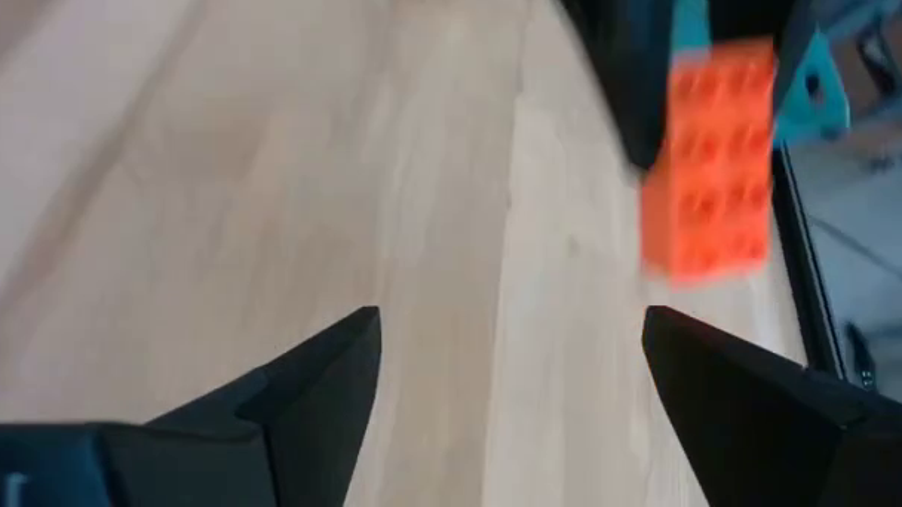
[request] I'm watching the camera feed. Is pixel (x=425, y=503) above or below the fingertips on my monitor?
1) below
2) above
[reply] 1
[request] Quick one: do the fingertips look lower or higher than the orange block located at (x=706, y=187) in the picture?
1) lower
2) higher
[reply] 1
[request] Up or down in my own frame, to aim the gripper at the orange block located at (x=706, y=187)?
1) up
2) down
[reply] 1
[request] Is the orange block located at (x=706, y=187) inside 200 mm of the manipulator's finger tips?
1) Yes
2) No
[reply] 1
